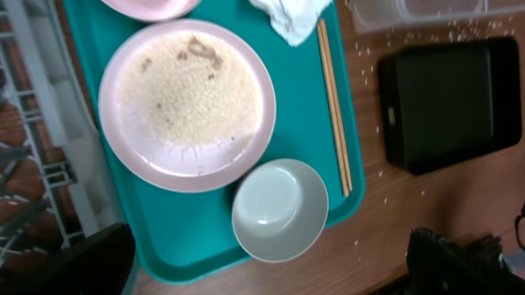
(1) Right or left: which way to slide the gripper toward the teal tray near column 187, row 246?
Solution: left
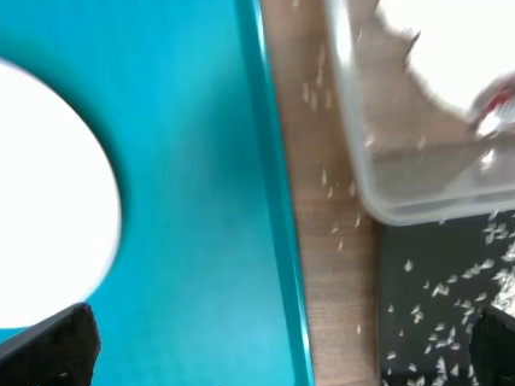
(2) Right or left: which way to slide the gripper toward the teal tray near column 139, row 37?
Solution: left
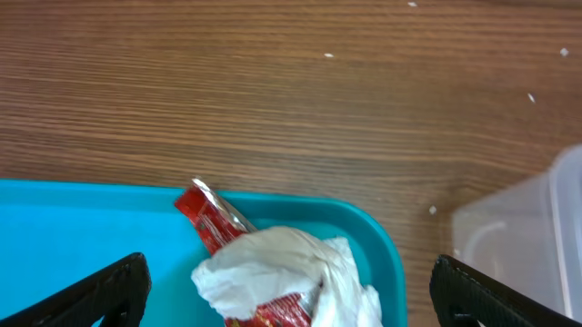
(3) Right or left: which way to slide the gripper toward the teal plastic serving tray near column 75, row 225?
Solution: left
